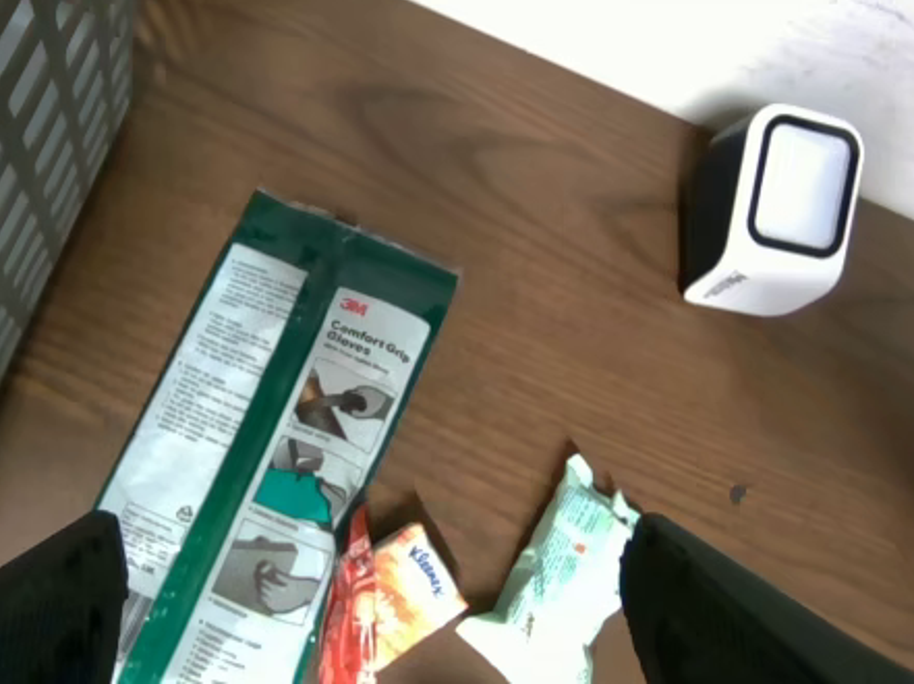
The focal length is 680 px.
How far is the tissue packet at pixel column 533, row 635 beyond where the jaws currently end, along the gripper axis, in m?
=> 0.177 m more.
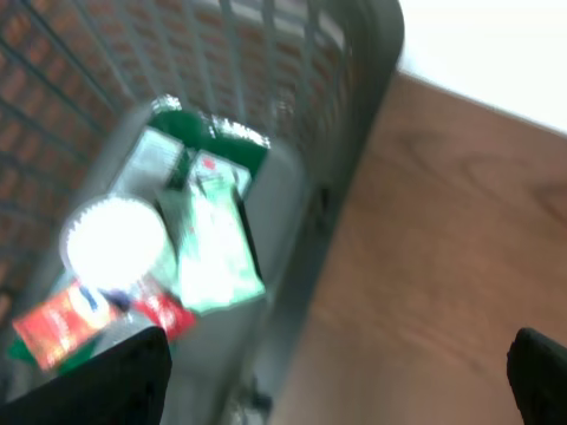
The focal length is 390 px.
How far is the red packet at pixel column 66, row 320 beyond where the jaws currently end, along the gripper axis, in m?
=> 0.200 m more.
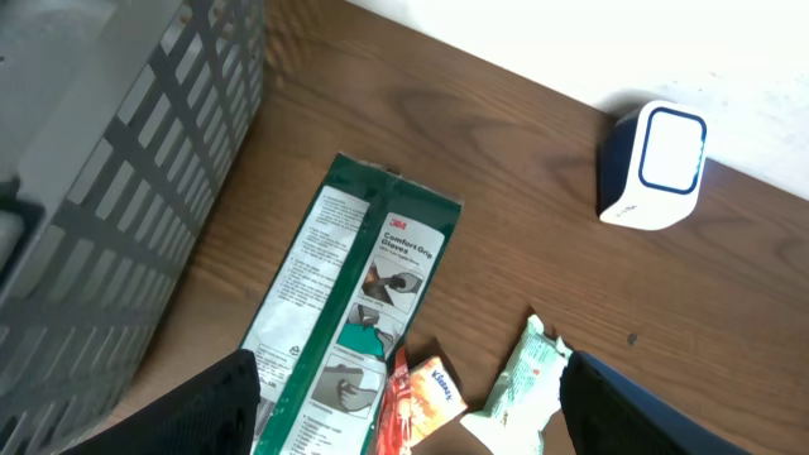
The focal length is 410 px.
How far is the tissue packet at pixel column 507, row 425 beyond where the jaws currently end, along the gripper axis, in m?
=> 0.177 m more.
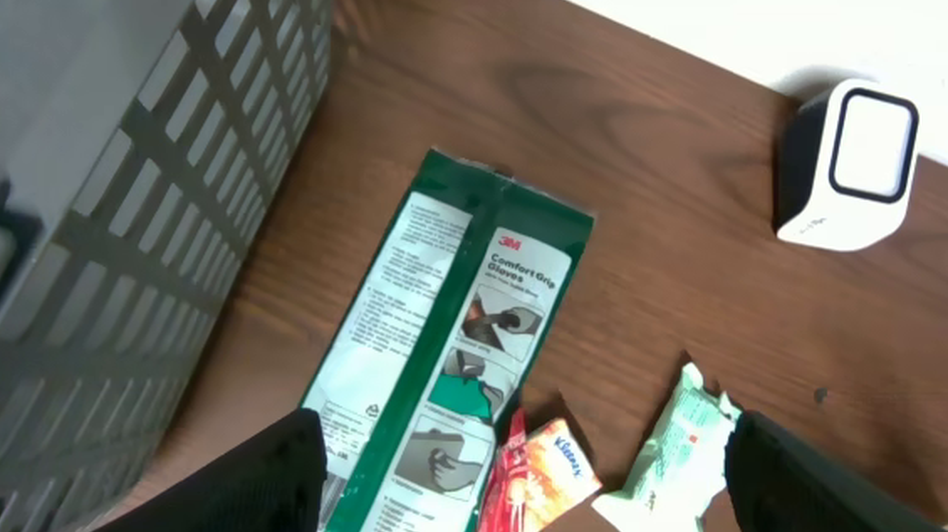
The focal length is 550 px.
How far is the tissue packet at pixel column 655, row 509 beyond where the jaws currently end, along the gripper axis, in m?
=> 0.177 m more.
